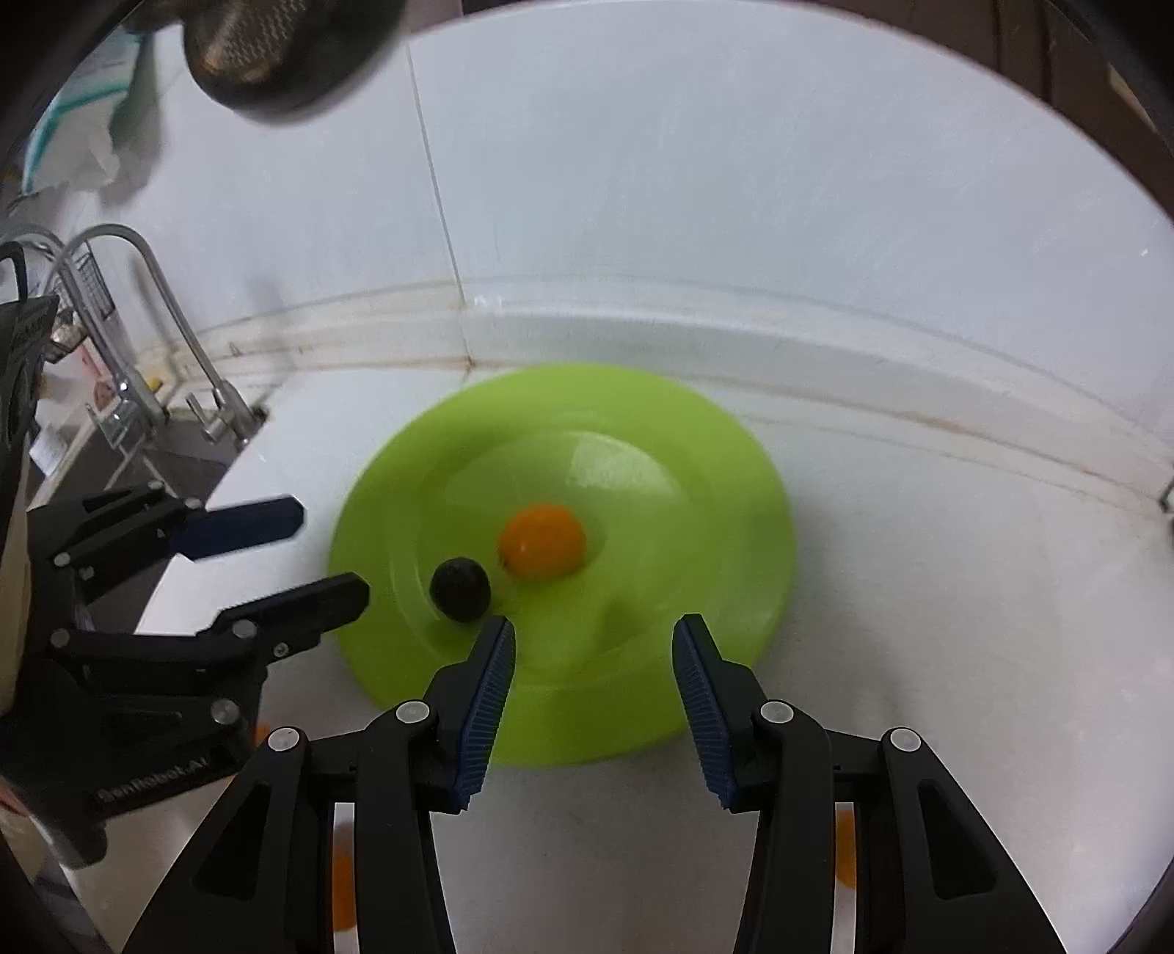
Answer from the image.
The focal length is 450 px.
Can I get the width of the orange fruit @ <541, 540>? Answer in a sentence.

It's about 3.9 cm across.

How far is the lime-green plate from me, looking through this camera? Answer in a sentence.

That's 17.1 cm.

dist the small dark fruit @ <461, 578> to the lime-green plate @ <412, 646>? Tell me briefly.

Looks like 3.7 cm.

